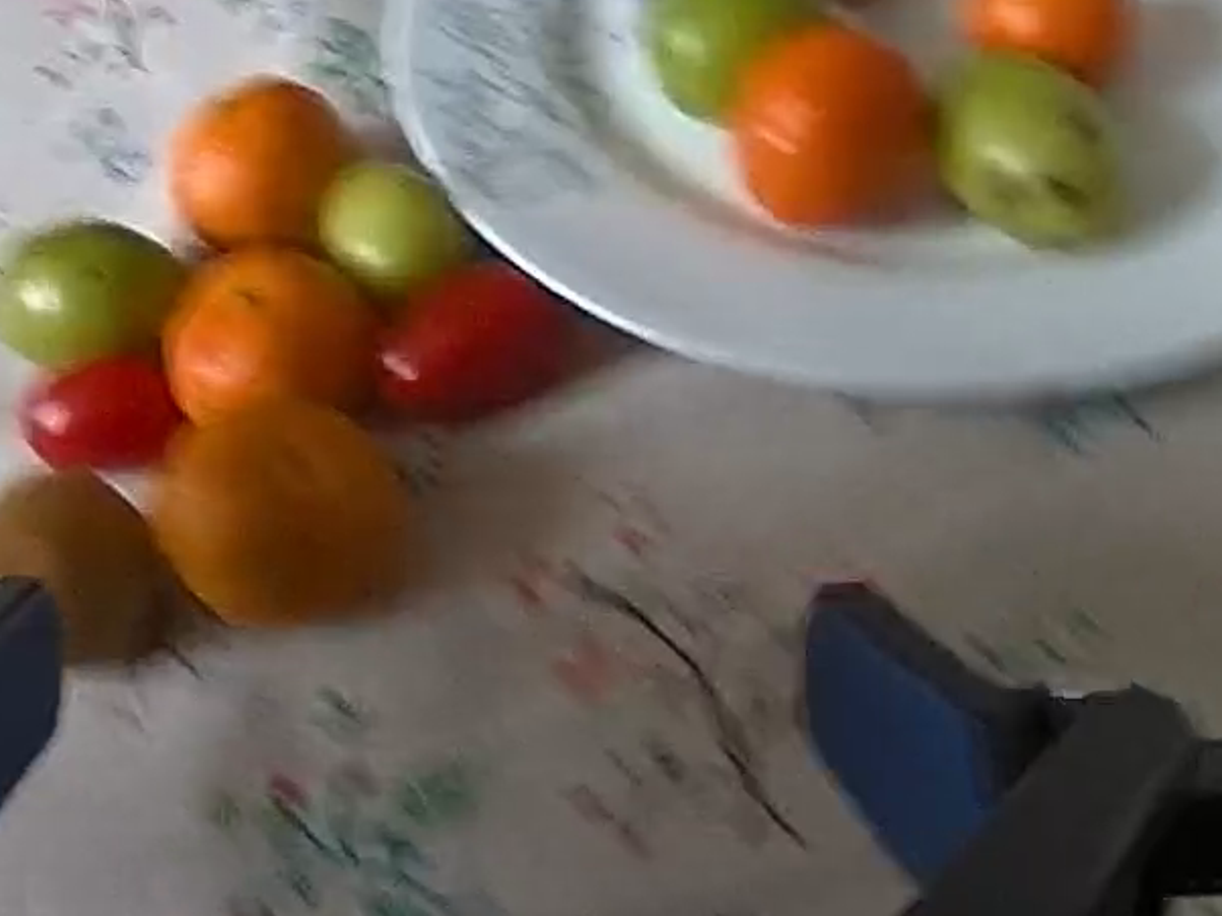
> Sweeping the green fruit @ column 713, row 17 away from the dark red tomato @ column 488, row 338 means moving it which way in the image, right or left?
Right
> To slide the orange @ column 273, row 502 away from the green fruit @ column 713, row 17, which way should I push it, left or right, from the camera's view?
Left
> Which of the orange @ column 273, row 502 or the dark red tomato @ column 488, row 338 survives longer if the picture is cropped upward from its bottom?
The dark red tomato
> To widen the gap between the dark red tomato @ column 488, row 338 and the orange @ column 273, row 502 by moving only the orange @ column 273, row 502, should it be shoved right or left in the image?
Left
